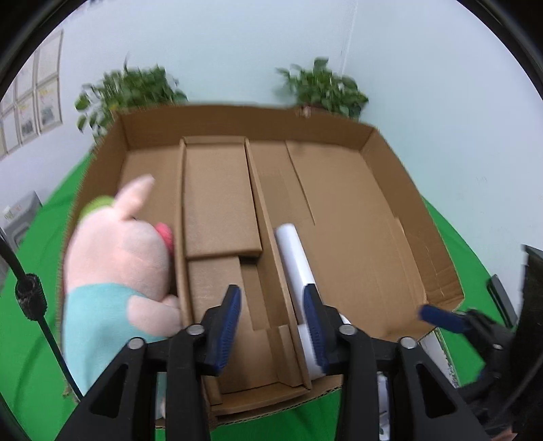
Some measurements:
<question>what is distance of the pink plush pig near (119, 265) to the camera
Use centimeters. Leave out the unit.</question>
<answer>11</answer>
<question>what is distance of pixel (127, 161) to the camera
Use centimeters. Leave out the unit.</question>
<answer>25</answer>
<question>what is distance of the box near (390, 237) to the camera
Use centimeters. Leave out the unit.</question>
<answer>29</answer>
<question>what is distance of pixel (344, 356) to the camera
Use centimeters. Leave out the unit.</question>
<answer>7</answer>
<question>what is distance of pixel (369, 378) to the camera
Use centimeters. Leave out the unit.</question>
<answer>5</answer>
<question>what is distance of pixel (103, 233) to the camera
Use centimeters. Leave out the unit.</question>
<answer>11</answer>
